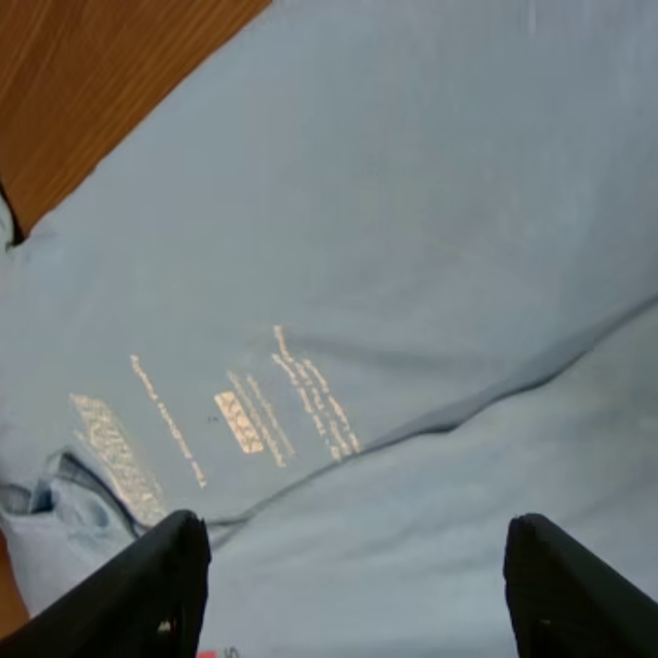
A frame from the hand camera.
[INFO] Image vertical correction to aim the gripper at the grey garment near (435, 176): up
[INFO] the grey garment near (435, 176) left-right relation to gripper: right
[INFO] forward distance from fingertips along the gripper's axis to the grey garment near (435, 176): 0.182 m
